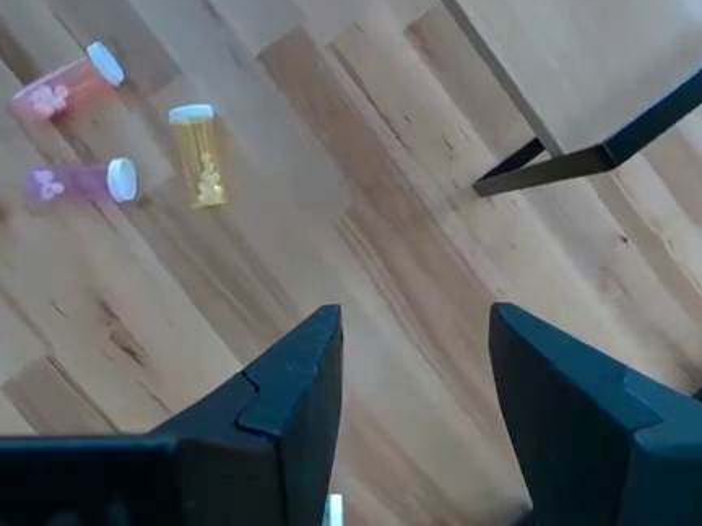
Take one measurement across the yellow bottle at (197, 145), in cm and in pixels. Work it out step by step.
Real size ≈ 6.7 cm
Edges: (188, 104), (212, 205)
Size in pixels = √((212 − 188)² + (205 − 104)²) = 104 px
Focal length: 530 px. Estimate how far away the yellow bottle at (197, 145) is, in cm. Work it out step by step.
Distance = focal length × real size / size in pixels = 530 × 6.7 / 104 = 34.1 cm
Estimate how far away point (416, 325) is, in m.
0.365
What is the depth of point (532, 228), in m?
0.373
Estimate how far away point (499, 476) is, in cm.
37.3
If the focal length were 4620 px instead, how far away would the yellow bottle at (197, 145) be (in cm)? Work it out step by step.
Distance = focal length × real size / size in pixels = 4620 × 6.7 / 104 = 297.6 cm
